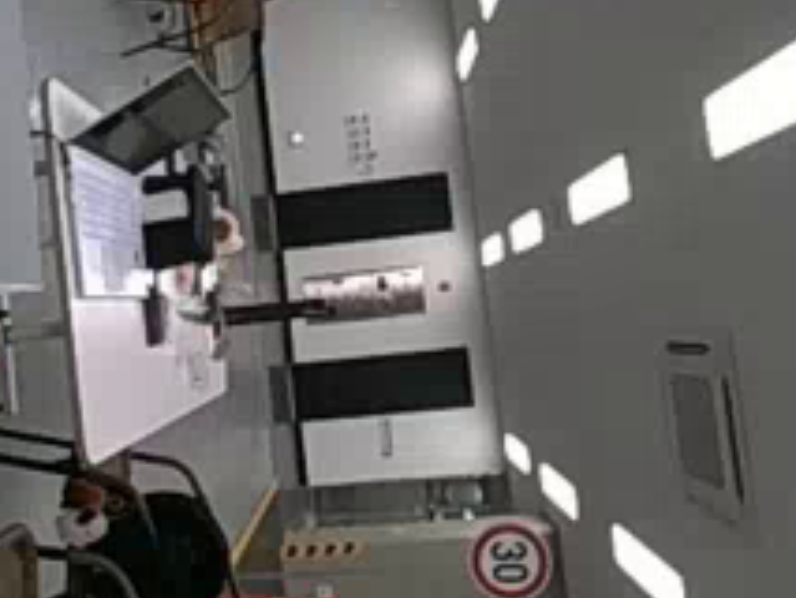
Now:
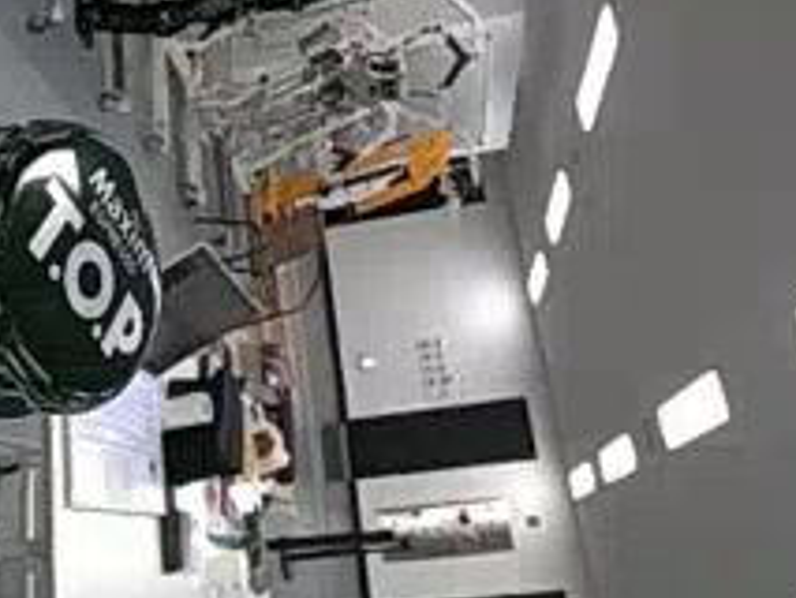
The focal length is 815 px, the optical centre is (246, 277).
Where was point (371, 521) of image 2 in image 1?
[297, 289]
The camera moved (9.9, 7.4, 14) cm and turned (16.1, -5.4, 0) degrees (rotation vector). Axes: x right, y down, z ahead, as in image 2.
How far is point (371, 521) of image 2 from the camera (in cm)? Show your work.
Match in image 1: (297, 289)
Lens distortion: small
Without the rotation = (297, 289) rotated by (-16.1, 5.4, 0) degrees = (379, 527)
Disparity in x = 379 - 371 = 8 px, too small to triangulate
Depth by eye: about 770.4 cm
